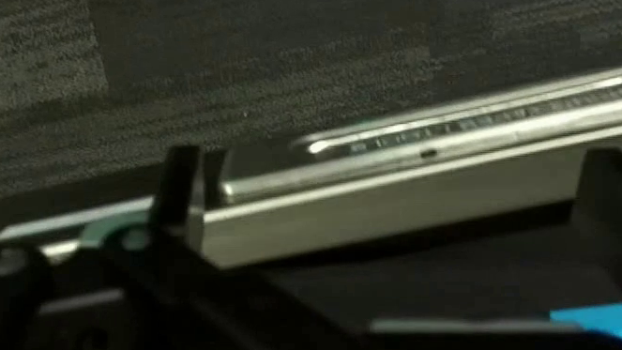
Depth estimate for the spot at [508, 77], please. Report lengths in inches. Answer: 37.2 inches
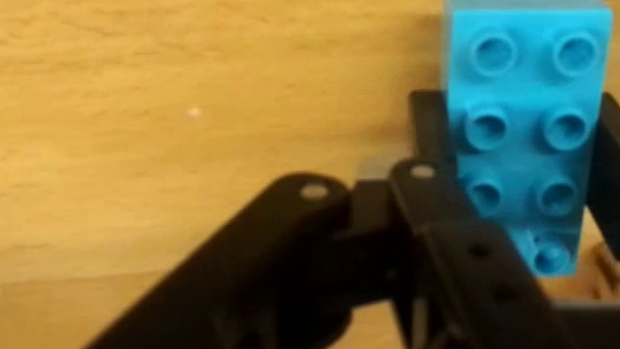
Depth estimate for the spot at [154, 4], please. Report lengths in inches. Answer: 6.9 inches
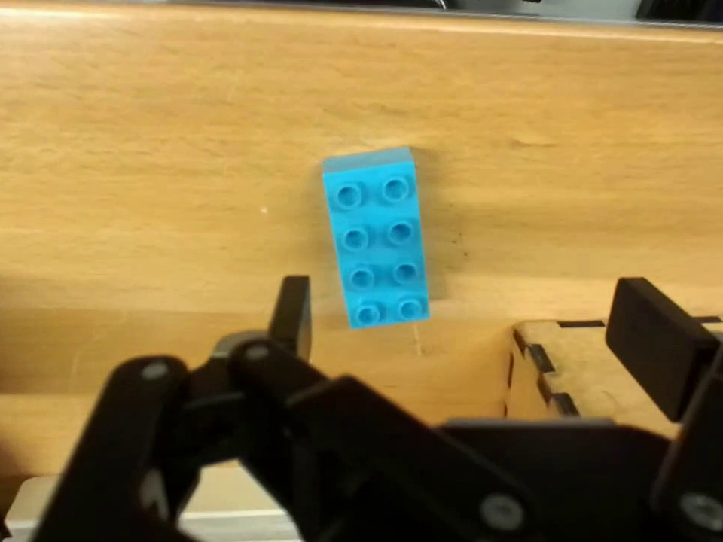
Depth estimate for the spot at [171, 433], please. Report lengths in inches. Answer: 3.8 inches
